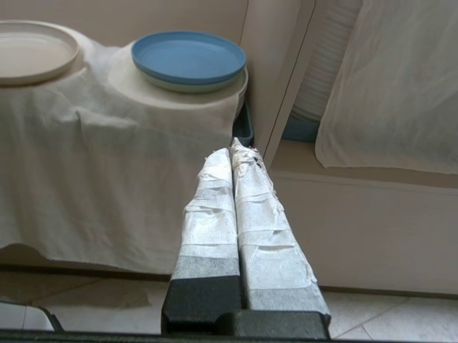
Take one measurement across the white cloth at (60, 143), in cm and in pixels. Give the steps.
True span ≈ 31.7 cm
Edges: (47, 257), (68, 74)
Span in pixels = √((68 − 47)² + (257 − 74)²) = 184 px
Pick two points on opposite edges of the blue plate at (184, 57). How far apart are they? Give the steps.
True span ≈ 19.1 cm
Edges: (132, 55), (245, 60)
Span in pixels = √((245 − 132)² + (60 − 55)²) = 113 px
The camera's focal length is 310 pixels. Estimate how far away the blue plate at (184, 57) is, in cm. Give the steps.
Depth = focal length × true span ÷ span in pixels = 310 × 19.1 ÷ 113 = 52.4 cm
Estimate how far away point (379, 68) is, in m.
0.464
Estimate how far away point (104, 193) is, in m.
0.502
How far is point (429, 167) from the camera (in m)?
0.551
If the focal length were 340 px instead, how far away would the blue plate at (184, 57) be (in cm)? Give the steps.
Depth = focal length × true span ÷ span in pixels = 340 × 19.1 ÷ 113 = 57.5 cm
